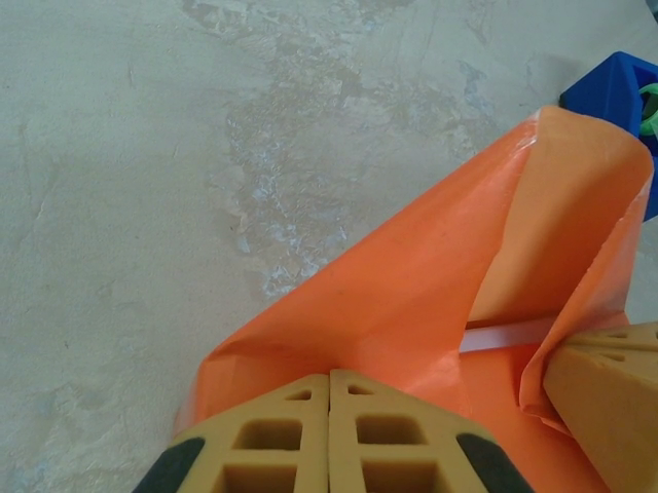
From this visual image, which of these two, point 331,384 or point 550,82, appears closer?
point 331,384

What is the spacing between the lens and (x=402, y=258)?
0.08 metres

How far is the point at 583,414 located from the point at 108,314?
0.22 metres

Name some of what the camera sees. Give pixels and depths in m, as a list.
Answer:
- thin pale strip (509, 335): 0.109 m

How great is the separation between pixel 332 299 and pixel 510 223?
4.2 cm

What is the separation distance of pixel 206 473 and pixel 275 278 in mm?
203

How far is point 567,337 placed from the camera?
0.11 metres

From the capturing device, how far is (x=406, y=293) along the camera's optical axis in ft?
0.29

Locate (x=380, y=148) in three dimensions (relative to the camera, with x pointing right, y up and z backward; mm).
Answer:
(45, 77, -324)

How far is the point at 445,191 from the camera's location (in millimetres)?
80

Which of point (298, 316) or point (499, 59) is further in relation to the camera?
point (499, 59)

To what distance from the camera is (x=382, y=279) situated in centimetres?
8.5

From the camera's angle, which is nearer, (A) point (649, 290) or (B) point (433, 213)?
(B) point (433, 213)

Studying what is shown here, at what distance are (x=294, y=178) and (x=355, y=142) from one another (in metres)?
0.06

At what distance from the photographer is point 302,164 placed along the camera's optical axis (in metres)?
0.29

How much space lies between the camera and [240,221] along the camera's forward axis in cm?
26.4

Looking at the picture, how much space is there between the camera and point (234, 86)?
0.30 m

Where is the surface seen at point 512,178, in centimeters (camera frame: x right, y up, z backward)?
(3.7, 1.3, -7.9)
